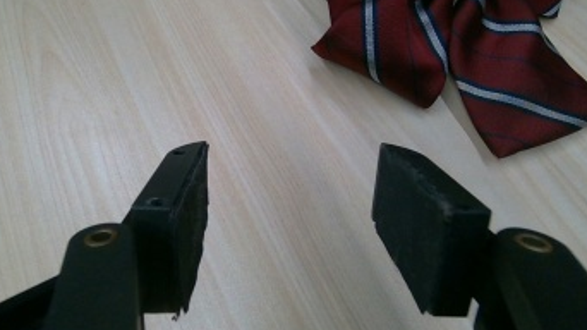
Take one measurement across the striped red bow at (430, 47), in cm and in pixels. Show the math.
True size ≈ 11.8 cm
Endpoints: (313, 47), (553, 47)
Apparent size = 553 - 313 = 240 px
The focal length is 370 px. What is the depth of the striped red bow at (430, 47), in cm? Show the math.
Distance from the camera = focal length * true size / apparent size = 370 * 11.8 / 240 = 18.2 cm
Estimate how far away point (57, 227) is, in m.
0.192
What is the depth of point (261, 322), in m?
0.167
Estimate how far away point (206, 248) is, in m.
0.180
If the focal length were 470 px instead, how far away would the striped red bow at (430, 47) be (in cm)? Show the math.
Distance from the camera = focal length * true size / apparent size = 470 * 11.8 / 240 = 23.1 cm
